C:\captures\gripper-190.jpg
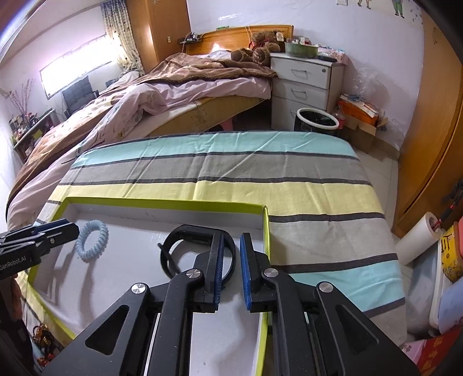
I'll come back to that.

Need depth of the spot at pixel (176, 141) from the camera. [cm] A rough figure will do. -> about 28 cm
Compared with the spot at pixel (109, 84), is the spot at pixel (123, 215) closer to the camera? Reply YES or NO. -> YES
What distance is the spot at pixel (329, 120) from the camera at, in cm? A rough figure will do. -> about 83 cm
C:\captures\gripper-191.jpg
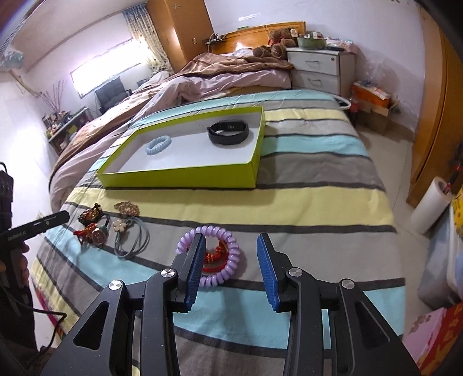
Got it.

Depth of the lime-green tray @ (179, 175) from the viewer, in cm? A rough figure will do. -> about 20 cm
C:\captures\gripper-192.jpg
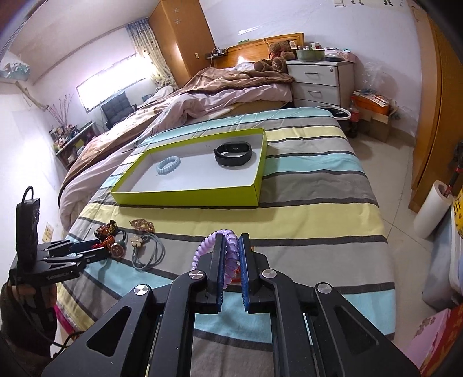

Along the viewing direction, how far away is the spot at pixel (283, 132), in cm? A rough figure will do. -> about 32 cm
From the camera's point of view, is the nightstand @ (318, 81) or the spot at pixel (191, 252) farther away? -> the nightstand @ (318, 81)
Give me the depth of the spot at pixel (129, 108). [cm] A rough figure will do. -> about 216 cm
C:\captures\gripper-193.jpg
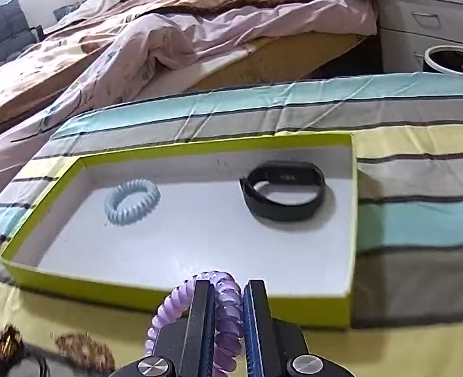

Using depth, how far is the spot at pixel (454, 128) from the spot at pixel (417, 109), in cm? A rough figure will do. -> about 5 cm
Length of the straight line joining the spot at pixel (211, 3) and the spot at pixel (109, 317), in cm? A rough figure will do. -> about 103 cm
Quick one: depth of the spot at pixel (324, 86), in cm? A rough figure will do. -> about 41 cm
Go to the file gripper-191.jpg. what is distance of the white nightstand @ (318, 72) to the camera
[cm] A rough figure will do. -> about 89 cm
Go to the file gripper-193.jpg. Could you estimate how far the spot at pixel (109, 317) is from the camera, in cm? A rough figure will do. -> about 24 cm
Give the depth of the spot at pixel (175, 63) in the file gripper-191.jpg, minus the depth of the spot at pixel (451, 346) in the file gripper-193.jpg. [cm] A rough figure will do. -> 196 cm
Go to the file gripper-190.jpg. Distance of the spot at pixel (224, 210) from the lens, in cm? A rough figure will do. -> about 15 cm
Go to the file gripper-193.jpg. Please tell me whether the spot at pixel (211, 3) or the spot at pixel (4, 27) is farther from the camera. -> the spot at pixel (4, 27)
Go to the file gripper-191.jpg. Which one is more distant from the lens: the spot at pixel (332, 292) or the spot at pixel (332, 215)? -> the spot at pixel (332, 215)
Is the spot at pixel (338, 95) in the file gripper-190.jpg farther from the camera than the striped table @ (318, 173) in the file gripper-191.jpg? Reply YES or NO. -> YES
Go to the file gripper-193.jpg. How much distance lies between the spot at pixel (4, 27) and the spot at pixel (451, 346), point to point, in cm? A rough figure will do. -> about 295 cm
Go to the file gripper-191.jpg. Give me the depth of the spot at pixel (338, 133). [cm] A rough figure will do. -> about 22 cm
